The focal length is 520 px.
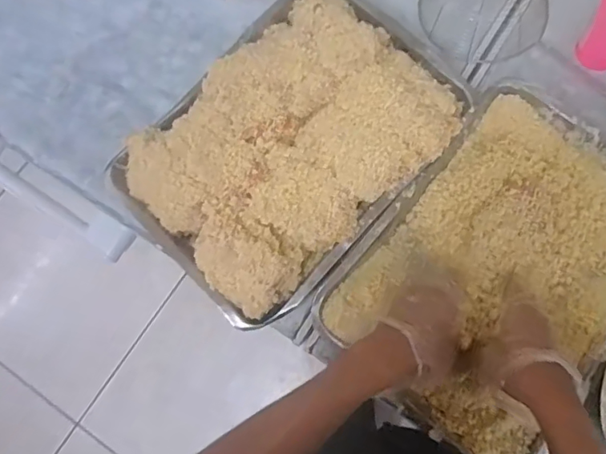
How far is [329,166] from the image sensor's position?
23.02 inches

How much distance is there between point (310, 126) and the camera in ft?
1.957

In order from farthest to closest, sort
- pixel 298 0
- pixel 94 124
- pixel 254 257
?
1. pixel 94 124
2. pixel 298 0
3. pixel 254 257

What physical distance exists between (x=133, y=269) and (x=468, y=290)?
147.7cm

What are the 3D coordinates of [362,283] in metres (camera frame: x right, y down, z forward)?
(0.070, 0.064, 0.601)

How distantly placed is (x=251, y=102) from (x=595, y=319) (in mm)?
464

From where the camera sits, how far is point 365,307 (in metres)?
0.588

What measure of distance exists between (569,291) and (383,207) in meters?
0.239

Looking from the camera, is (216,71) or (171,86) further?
(171,86)

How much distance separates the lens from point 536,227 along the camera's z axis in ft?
1.920

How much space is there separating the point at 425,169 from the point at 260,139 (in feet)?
0.633

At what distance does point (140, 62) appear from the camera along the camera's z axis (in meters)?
0.707

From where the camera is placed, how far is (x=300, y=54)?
0.606 metres

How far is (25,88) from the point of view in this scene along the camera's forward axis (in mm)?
744

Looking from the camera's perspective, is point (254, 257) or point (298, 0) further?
point (298, 0)

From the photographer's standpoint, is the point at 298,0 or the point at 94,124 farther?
the point at 94,124

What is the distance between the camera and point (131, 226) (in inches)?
27.45

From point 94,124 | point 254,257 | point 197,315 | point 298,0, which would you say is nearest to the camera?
point 254,257

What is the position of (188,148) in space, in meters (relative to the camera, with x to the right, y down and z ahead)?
(-0.130, -0.092, 0.605)

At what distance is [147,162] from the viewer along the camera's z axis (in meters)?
0.610

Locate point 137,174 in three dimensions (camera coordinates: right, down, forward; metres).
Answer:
(-0.189, -0.062, 0.617)

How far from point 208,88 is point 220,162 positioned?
0.291 feet

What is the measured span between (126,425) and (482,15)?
142.0cm
